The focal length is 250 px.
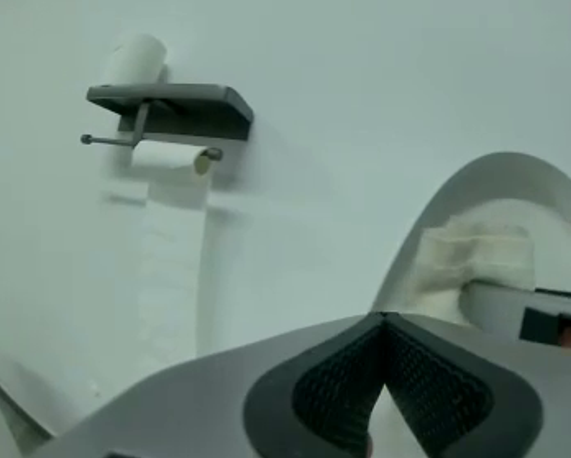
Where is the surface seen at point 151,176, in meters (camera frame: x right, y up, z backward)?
(-0.187, 0.067, -0.346)

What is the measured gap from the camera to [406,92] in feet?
1.055

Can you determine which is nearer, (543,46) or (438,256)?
(438,256)

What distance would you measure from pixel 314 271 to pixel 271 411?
32.1 centimetres

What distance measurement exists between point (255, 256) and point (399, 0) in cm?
52.4

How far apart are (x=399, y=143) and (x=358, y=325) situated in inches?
12.54

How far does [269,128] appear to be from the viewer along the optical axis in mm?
378

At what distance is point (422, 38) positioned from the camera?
307 millimetres

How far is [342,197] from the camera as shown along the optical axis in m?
0.356

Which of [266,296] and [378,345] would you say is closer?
[378,345]

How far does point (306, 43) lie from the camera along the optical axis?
358 millimetres

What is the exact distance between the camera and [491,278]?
11.3cm

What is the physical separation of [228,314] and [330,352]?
14.16 inches

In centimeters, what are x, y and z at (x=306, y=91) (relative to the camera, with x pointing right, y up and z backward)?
(2.1, 21.7, -36.2)

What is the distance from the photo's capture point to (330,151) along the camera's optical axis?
1.171 ft

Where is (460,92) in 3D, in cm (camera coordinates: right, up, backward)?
(27.4, 22.8, -29.7)

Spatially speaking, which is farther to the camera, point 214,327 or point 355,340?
point 214,327

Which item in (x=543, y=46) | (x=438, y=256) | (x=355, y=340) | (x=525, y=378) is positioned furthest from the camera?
(x=543, y=46)

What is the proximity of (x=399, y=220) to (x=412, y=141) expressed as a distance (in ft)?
0.414

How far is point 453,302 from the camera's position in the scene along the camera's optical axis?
133 millimetres

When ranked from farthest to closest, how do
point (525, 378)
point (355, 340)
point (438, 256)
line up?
point (438, 256)
point (355, 340)
point (525, 378)

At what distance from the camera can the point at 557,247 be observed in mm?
170

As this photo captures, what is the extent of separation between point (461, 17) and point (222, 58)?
45.8 centimetres
